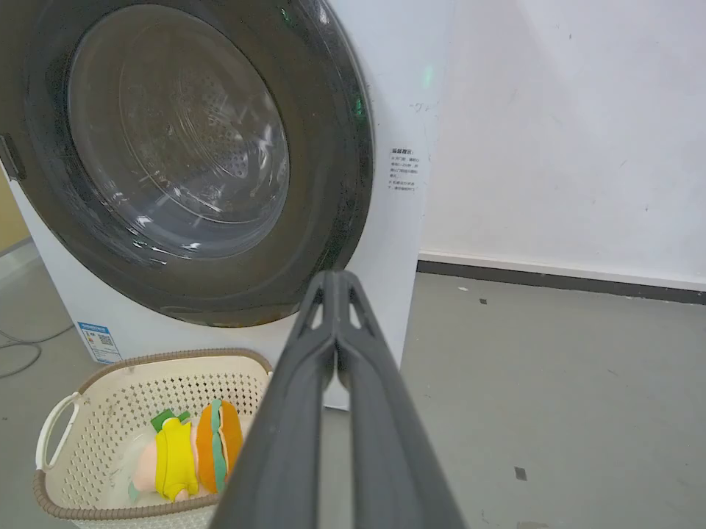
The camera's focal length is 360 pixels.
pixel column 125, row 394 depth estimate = 22.3in.
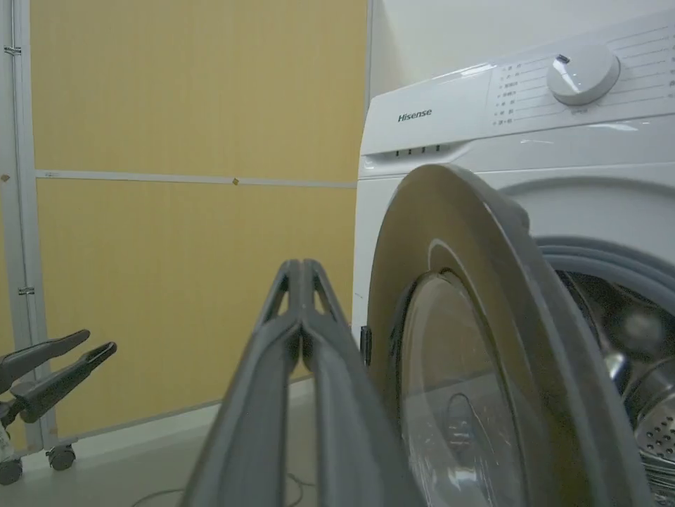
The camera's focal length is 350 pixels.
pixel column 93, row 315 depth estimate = 32.1in.
